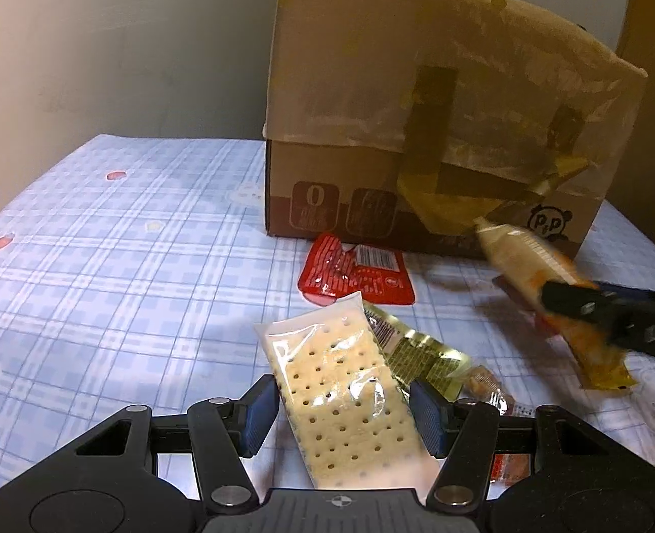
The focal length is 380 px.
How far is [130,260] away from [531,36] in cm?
32.8

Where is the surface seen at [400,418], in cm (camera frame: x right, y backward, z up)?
(2.7, -13.3, -5.7)

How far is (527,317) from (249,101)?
4.522 ft

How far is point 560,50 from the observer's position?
197 mm

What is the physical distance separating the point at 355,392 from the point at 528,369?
0.471 feet

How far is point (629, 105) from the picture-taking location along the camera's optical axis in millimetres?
211

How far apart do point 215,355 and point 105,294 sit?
0.324ft

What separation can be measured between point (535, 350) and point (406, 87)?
197 millimetres

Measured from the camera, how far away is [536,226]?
28.7 cm

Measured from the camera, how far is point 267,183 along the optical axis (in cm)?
27.7

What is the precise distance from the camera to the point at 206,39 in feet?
3.49

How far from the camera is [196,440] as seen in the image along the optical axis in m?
0.08

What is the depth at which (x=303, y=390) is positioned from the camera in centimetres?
14.0

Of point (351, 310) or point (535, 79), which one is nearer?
point (351, 310)

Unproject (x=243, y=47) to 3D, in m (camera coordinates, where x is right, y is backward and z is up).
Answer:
(-0.308, -1.204, 0.803)

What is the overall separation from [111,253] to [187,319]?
106mm

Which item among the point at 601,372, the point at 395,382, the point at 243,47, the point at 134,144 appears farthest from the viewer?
the point at 243,47

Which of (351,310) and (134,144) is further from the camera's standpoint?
(134,144)

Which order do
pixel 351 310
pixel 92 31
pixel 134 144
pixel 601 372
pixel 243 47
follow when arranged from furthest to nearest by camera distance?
pixel 243 47
pixel 92 31
pixel 134 144
pixel 601 372
pixel 351 310

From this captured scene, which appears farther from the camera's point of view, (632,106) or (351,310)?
(632,106)

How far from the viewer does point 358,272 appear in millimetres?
271

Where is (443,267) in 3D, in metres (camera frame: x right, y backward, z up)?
(0.093, -0.297, 0.000)

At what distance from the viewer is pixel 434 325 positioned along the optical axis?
9.51 inches
